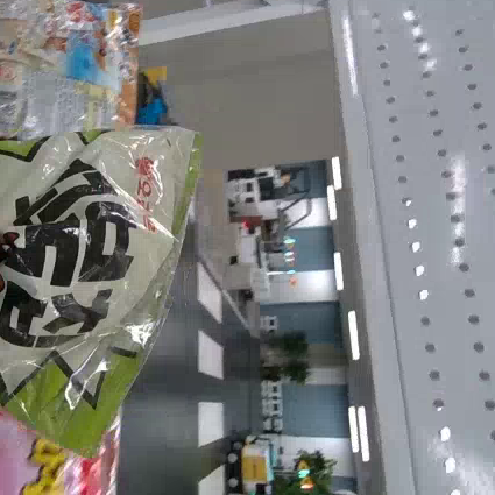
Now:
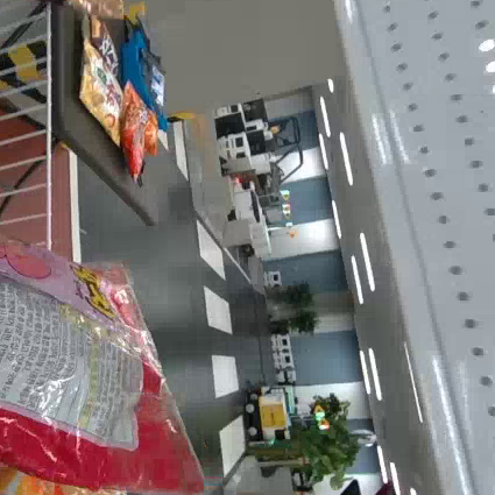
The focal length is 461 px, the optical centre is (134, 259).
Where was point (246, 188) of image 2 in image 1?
[251, 232]
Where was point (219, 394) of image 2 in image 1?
[202, 442]
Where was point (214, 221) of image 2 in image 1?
[216, 264]
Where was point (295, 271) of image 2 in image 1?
[292, 318]
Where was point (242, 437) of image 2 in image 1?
[222, 488]
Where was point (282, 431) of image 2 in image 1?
[263, 485]
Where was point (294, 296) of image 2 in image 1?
[289, 343]
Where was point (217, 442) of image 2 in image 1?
[195, 491]
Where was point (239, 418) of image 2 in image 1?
[220, 468]
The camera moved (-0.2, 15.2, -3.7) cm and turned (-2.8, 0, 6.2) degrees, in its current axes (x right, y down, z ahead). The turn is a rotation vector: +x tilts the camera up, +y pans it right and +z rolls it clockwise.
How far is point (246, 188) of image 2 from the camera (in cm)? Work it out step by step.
Match in image 1: (251, 232)
Lens distortion: small
With the camera's turn undone = (251, 232) rotated by (2.8, 0, -6.2) degrees = (247, 197)
Disparity in y = 197 - 188 = 9 px, too small to triangulate
Depth by eye: about 719.8 cm
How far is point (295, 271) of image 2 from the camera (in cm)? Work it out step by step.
Match in image 1: (292, 318)
Lens distortion: small
With the camera's turn undone = (292, 318) rotated by (2.8, 0, -6.2) degrees = (296, 278)
Disparity in y = 278 - 271 = 7 px, too small to triangulate
Depth by eye: about 887.0 cm
